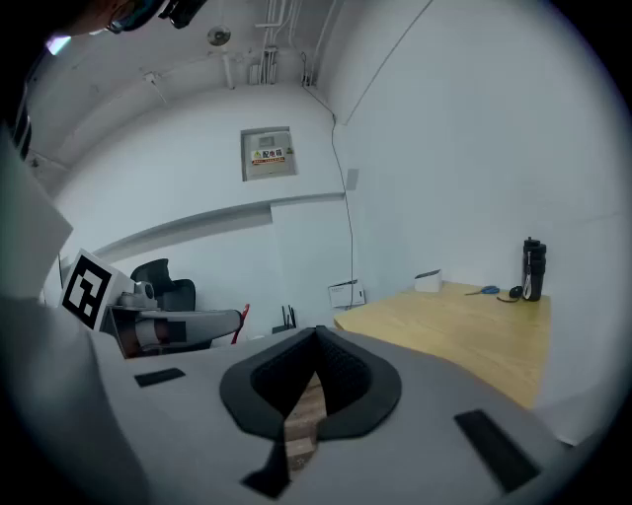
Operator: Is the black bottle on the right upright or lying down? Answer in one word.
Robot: Upright
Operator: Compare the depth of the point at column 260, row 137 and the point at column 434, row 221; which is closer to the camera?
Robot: the point at column 434, row 221
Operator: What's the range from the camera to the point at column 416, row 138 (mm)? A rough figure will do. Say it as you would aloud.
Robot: five hundred eighty-two millimetres
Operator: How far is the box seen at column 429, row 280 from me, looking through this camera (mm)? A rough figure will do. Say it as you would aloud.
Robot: five hundred fifty-eight millimetres
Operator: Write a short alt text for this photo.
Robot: A fisheye view past a grey gripper in a white-walled room, with a wooden table to the right and a black-and-white square marker to the left.
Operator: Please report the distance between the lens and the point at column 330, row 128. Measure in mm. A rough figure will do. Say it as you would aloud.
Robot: one thousand two hundred twenty-eight millimetres
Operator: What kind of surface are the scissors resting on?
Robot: They are on a light wooden tabletop.
